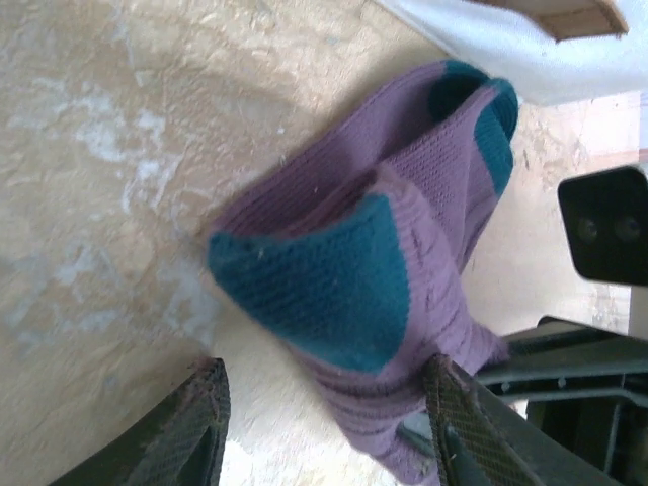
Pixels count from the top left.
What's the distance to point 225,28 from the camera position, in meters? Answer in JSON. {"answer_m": 0.10}
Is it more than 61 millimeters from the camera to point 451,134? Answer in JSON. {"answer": true}
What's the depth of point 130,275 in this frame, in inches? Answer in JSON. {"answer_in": 3}
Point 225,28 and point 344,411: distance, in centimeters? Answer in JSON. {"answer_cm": 10}
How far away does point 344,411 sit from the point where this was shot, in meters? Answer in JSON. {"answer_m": 0.11}
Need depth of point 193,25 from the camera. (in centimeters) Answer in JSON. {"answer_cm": 9}
